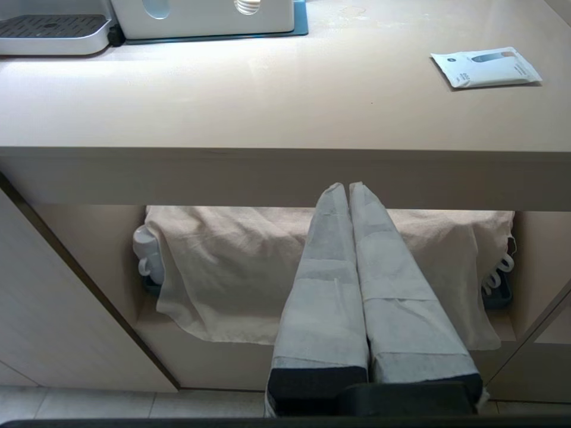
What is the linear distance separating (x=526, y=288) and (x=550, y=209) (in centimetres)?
32.4

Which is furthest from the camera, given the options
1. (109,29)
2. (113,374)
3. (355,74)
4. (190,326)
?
(113,374)

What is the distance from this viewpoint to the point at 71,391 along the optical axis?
1.155 m

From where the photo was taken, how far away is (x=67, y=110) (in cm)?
51.4

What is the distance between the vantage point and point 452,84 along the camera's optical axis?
0.482m

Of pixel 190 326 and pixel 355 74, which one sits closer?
pixel 355 74

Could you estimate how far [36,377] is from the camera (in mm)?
1105

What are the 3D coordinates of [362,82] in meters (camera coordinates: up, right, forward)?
(0.175, 0.103, 0.508)

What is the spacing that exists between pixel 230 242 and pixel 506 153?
522mm

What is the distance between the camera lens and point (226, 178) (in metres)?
0.466

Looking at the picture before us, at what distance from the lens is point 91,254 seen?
0.694 metres

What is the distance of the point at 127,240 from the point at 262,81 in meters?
0.439

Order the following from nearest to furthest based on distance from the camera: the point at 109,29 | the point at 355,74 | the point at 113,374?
the point at 355,74 < the point at 109,29 < the point at 113,374

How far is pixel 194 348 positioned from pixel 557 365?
809mm

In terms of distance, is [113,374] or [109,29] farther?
[113,374]

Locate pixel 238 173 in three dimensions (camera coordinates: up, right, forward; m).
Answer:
(0.047, -0.054, 0.459)

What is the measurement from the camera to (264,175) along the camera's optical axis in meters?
0.457

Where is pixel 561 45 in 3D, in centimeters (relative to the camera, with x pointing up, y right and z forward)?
(25.2, 41.1, 54.4)

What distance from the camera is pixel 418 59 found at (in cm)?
54.4

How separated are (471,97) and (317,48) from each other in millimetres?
243

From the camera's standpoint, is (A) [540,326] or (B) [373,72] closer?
(B) [373,72]

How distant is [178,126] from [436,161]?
0.989 ft

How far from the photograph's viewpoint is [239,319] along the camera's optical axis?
81.7 centimetres
